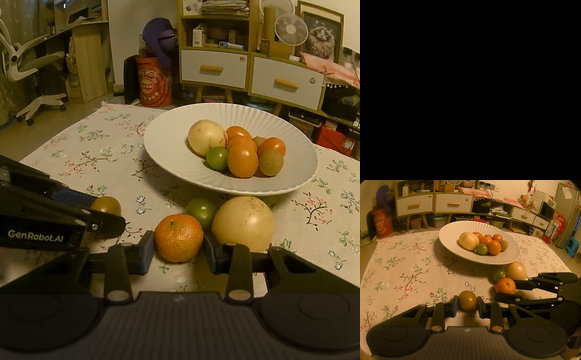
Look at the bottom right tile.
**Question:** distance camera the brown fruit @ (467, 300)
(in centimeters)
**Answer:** 14.2 centimetres

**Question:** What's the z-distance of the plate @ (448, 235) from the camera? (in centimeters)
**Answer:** 24.2 centimetres

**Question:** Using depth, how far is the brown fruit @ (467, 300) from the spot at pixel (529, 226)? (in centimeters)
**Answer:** 168.5 centimetres

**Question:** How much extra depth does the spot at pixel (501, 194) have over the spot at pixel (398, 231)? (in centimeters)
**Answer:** 15.0 centimetres

